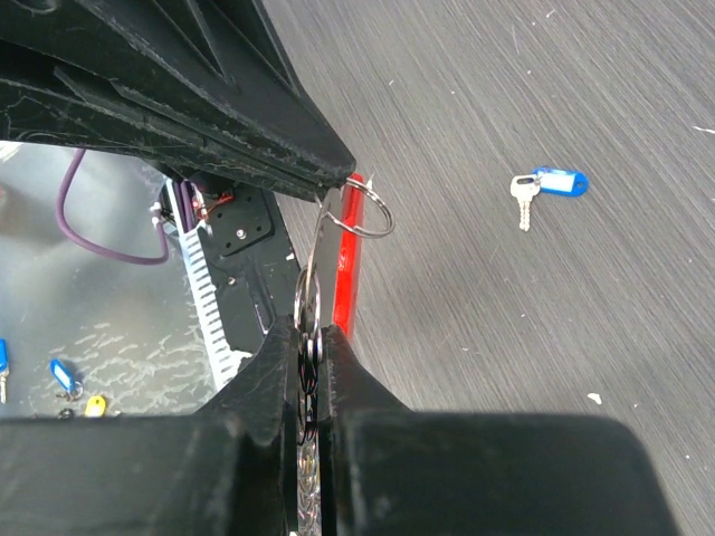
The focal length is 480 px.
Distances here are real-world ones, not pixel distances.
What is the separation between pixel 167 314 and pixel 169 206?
0.137 metres

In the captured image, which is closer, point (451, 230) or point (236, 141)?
point (236, 141)

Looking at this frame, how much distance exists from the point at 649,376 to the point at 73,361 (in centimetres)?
59.4

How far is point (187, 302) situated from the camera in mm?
530

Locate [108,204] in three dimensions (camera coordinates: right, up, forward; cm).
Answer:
(-32.8, 8.3, 61.3)

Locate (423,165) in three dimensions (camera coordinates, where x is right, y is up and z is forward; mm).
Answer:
(65, 102, 490)

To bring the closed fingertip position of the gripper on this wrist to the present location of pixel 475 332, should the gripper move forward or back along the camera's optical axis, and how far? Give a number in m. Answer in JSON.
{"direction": "forward", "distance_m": 0.282}

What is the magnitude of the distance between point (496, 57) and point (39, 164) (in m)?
0.636

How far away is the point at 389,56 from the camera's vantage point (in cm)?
54.0

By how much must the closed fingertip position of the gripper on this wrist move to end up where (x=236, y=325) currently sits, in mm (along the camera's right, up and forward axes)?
(-114, -41, 354)

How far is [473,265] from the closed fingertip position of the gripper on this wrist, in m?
0.323

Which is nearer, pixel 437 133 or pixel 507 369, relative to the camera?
pixel 507 369

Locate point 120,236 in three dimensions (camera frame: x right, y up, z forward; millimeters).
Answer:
(-301, 40, 591)

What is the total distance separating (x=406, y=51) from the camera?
534 millimetres

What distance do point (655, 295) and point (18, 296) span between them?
72.7cm

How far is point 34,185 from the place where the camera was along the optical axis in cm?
66.8

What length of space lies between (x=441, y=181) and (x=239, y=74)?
0.377 m

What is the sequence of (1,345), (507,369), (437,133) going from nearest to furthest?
(507,369) → (437,133) → (1,345)

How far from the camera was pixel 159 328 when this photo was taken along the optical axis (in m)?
0.532

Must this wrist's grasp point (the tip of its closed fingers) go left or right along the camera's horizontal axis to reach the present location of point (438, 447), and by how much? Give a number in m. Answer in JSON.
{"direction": "right", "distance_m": 0.020}

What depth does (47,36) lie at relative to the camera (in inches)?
3.63

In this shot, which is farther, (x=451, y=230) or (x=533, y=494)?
(x=451, y=230)

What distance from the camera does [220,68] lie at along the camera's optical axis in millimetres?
115

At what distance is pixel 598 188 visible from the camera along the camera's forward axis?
0.434 metres

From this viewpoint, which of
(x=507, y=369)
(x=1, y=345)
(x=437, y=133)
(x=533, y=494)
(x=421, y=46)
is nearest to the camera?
(x=533, y=494)

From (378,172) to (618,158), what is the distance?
0.709 ft

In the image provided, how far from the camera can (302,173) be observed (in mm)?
126
